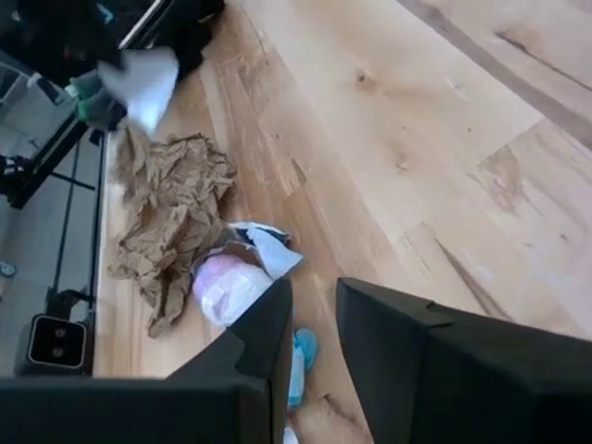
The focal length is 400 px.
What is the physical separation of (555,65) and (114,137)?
50.8cm

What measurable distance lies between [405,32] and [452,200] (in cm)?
13.4

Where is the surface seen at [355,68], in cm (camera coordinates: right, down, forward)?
(4.2, -10.8, 28.4)

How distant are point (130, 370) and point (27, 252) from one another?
350.1 cm

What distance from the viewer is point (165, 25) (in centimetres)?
46.1

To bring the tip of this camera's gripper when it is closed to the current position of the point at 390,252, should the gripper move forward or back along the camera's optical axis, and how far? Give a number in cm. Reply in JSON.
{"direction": "forward", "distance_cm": 9.8}

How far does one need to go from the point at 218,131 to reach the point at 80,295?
215mm

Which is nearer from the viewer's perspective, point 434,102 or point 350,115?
point 434,102

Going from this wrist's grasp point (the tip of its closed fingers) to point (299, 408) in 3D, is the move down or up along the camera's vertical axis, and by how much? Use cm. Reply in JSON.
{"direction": "down", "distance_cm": 7.5}

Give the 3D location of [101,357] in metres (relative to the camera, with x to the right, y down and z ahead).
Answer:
(-0.165, 0.114, 0.327)

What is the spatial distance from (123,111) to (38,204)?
358.2cm

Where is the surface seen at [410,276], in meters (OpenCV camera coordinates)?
(0.054, 0.026, 0.195)

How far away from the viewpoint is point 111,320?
34.3 cm

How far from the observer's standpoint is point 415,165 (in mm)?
220

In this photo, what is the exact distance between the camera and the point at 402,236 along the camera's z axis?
20.7 centimetres

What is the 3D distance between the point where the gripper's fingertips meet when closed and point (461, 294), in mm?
97

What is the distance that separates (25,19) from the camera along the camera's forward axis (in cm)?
29.6

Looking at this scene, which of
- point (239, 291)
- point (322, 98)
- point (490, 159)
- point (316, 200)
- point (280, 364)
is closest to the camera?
point (280, 364)

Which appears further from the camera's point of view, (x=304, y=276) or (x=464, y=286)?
(x=304, y=276)

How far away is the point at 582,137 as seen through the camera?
17.6 centimetres

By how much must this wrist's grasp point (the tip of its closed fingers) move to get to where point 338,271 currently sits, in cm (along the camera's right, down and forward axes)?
(1.8, 0.8, 11.1)

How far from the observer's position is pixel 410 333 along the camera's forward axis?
2.67 inches

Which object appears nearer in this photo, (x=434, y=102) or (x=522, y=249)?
(x=522, y=249)

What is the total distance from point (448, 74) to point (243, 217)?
160 millimetres

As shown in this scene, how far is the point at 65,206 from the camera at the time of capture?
3.041m

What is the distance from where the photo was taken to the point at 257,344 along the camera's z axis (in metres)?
0.070

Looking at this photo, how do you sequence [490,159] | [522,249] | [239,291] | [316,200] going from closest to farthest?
[522,249], [490,159], [239,291], [316,200]
